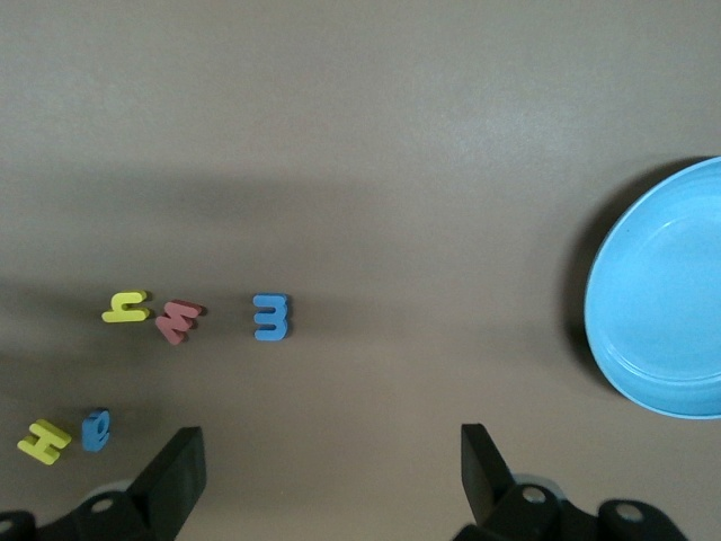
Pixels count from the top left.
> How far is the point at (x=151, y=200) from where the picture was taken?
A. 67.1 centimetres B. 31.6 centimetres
B
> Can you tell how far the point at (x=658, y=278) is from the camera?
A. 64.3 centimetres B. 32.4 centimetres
B
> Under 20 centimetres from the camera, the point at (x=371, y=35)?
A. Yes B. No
B
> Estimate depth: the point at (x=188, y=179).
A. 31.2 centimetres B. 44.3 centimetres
A
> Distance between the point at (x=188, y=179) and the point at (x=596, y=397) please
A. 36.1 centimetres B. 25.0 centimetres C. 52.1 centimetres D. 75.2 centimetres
A
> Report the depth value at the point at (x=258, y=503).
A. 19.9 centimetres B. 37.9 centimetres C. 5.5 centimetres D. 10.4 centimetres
B
